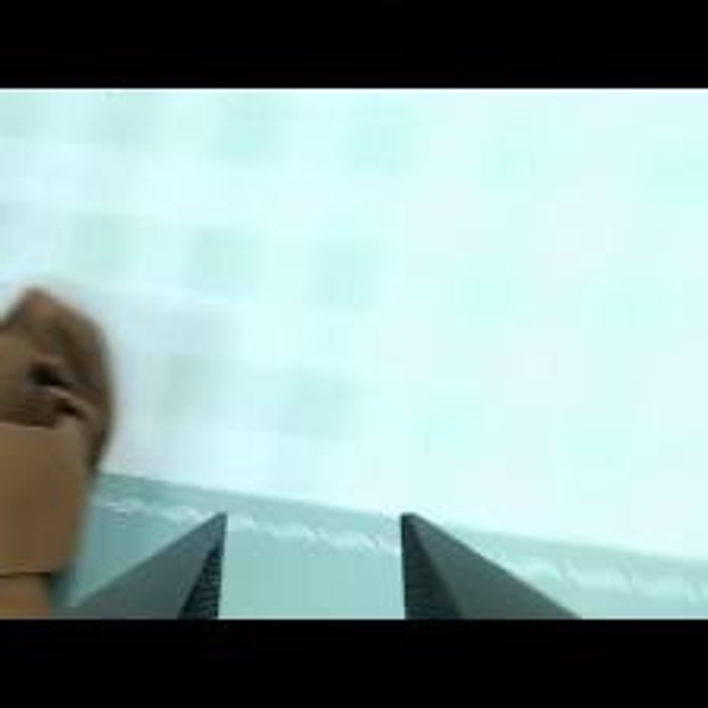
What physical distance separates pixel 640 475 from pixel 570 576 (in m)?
0.07

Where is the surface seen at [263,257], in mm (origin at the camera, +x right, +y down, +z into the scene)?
(-27, -84, 446)

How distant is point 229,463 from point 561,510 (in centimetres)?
20.0

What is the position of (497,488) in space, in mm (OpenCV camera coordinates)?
(111, 56, 423)

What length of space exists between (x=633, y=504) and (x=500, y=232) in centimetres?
17.2

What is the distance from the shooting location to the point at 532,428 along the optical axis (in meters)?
0.42

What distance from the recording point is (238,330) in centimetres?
45.0

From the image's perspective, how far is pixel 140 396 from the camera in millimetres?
464

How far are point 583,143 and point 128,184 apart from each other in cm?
27.4

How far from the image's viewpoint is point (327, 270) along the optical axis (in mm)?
439

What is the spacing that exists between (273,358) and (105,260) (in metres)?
0.13

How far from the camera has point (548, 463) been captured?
418 millimetres

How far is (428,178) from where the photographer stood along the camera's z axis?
0.42 meters

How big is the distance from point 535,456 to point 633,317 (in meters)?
0.10

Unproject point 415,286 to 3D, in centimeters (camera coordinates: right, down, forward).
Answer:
(6.4, -6.4, 42.9)

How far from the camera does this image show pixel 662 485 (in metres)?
0.41

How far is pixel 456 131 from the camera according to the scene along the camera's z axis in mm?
421

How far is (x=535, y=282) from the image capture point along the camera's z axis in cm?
41.6
